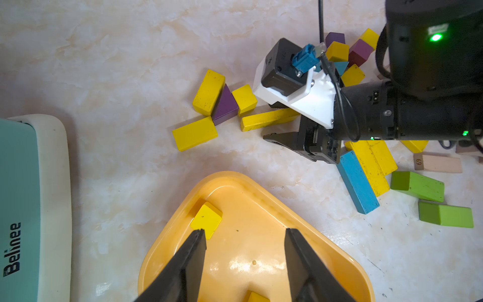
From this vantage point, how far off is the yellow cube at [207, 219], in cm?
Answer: It's 21.2 cm away.
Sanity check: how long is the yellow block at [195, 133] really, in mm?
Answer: It measures roughly 59 mm.
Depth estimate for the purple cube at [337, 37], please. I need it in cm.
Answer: The camera is 30.7 cm from the purple cube at [337, 37].
